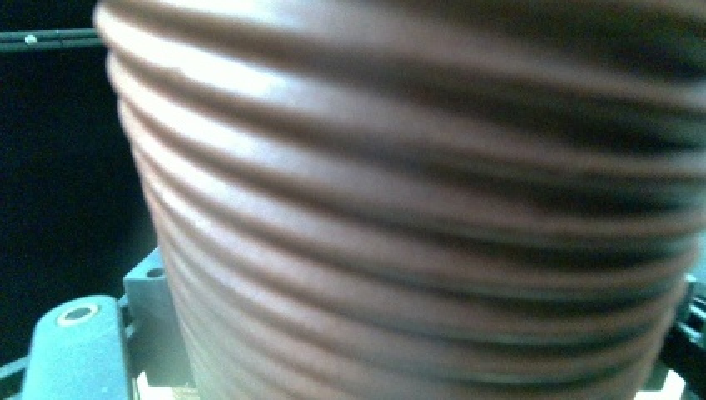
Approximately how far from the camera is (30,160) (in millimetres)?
910

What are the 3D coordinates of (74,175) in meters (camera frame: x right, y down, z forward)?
(-0.749, -0.068, 0.967)

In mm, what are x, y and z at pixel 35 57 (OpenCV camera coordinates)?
(-770, -350, 876)

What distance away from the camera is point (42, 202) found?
0.938m

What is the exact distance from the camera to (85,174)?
3.220 ft

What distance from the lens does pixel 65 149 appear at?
94.8 cm

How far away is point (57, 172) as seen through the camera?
3.102 ft

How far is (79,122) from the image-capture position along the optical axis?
3.126 ft

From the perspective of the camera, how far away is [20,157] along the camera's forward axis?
89.6 cm

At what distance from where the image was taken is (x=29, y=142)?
0.901 m

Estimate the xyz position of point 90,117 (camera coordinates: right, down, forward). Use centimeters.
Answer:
(-70.2, -22.5, 96.5)

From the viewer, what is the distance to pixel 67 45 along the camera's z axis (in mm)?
907
